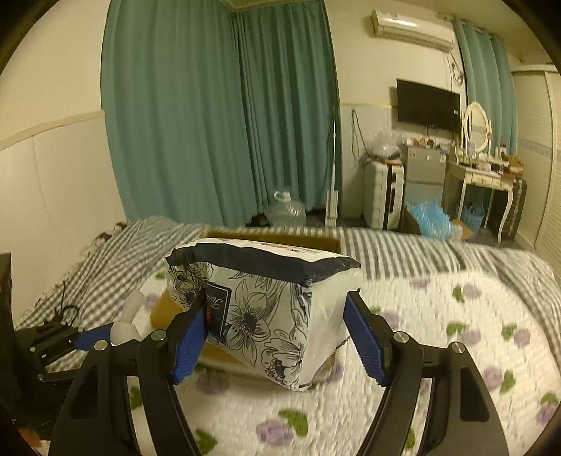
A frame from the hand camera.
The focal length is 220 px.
Input: how far point x=383, y=95 from the floral black-and-white tissue pack located at x=267, y=305
Roughly is fine. Don't use digits.
Output: eighty-six inches
Input: I need to know: is point x=283, y=323 nearer the camera than point x=350, y=209 is?
Output: yes
Input: If I'm looking through this camera, how far away is the floral black-and-white tissue pack located at x=267, y=305? Roughly is fine. Don't use digits.
Output: three inches
Input: Would point x=331, y=296 be farther from the viewpoint than point x=382, y=154?
Output: no
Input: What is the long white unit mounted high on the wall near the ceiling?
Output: It is an air conditioner.
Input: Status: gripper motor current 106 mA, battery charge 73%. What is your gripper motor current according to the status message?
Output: My gripper motor current is 106 mA.
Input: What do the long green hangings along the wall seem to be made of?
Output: They seem to be made of fabric.
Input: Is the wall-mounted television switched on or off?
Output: The television looks switched off, as its screen is dark.
